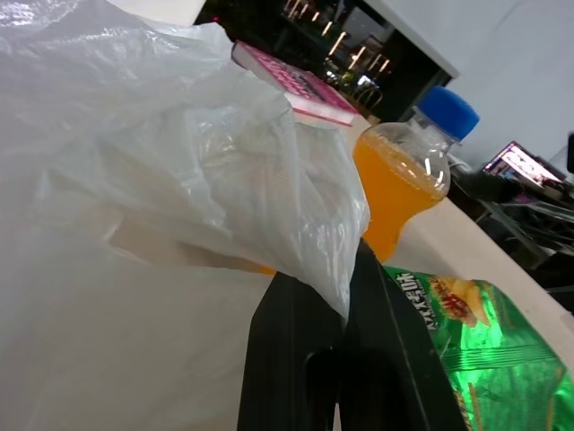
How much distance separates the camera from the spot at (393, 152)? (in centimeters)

Around 18.3 cm.

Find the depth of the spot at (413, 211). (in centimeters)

20.1 cm, roughly.

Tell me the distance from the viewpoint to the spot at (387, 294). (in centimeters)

I'd estimate 6.1 cm.

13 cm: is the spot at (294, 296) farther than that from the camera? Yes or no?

No.

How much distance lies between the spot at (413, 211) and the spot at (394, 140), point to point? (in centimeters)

My estimate is 4.4 cm.

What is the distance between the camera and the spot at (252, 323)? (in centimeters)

It's 6.0 cm away.

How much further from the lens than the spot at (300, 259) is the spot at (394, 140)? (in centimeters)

12.0 cm, approximately.

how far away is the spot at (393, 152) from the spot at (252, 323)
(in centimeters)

About 14.7 cm.

